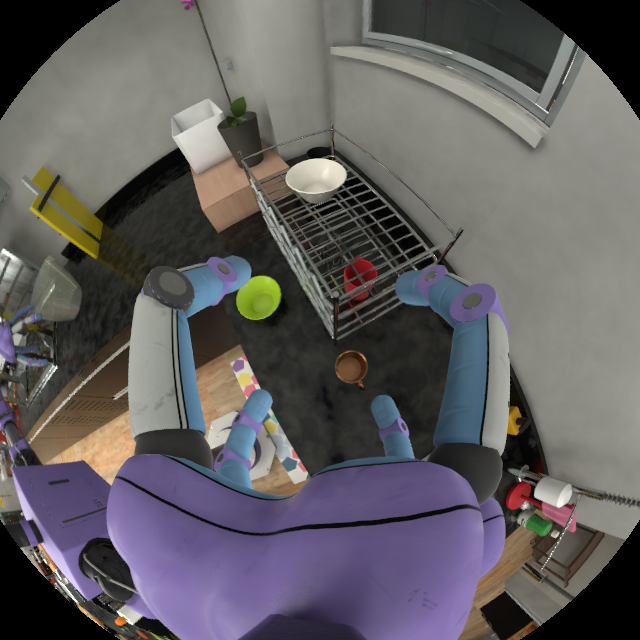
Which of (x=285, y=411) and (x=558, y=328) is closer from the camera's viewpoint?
(x=558, y=328)

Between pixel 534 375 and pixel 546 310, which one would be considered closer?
pixel 546 310

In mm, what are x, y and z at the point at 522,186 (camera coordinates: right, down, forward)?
(351, -232, 232)

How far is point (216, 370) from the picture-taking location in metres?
1.532

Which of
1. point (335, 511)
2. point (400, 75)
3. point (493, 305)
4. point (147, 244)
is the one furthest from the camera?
point (147, 244)

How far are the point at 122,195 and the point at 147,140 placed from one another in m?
0.384

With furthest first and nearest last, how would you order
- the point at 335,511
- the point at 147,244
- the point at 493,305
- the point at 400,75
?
the point at 147,244 → the point at 400,75 → the point at 493,305 → the point at 335,511

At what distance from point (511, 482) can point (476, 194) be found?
2.880 ft

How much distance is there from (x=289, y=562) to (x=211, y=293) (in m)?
0.104

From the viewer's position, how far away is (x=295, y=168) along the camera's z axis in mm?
428

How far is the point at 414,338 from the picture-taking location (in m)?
0.599

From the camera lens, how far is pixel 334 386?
578 millimetres

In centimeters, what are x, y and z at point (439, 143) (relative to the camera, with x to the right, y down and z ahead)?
(25.8, -38.2, 33.8)

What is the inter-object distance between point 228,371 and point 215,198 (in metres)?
1.226

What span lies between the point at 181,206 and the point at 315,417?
104.0 centimetres

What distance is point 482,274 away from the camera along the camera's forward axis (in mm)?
449

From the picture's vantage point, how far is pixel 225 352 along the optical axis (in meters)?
1.534

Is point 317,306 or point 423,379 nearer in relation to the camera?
point 317,306

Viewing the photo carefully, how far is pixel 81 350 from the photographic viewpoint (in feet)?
2.177

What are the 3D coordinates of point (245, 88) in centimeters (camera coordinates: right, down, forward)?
(-28.1, -87.4, 50.3)

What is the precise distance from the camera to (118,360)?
2.724 ft

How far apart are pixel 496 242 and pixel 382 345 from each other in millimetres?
392

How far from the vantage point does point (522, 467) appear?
0.366 metres
